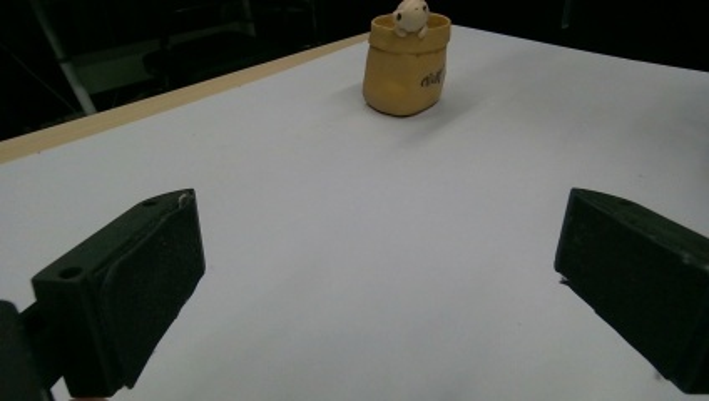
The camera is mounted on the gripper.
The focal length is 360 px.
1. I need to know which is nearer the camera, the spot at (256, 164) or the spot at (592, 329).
The spot at (592, 329)
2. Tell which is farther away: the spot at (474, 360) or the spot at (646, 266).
The spot at (474, 360)
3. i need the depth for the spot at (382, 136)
Roughly 324 millimeters
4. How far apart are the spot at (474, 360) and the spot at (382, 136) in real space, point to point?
Roughly 208 millimeters
